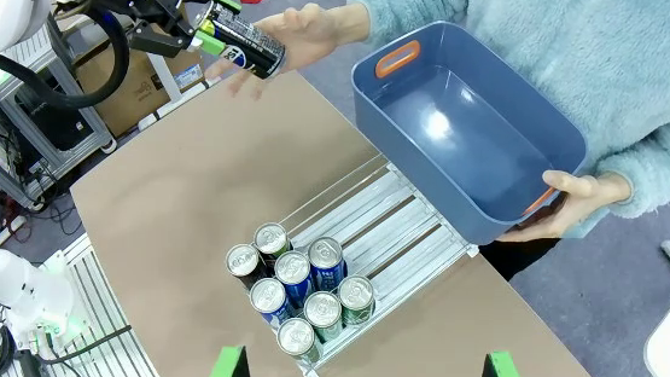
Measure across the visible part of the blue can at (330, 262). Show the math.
Physical size ≈ 4.7 cm
Endpoints: (313, 267), (345, 259)
Size in the image = √((345 − 313)² + (267 − 259)²) = 33 px
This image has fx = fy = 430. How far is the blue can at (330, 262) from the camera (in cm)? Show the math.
Depth = focal length × physical size ÷ size in the image = 430 × 4.7 ÷ 33 = 61.2 cm
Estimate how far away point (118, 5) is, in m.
0.360
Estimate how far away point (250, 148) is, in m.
0.876
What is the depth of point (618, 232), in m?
1.783
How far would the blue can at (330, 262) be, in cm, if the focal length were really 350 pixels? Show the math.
Depth = focal length × physical size ÷ size in the image = 350 × 4.7 ÷ 33 = 49.8 cm
